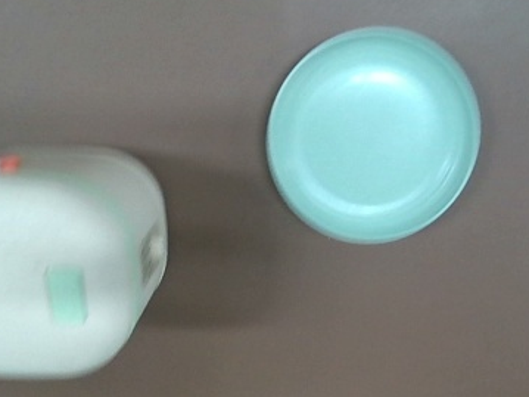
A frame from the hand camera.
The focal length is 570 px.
Side to side, the width of the button at x=67, y=294 is about 2.8 centimetres.
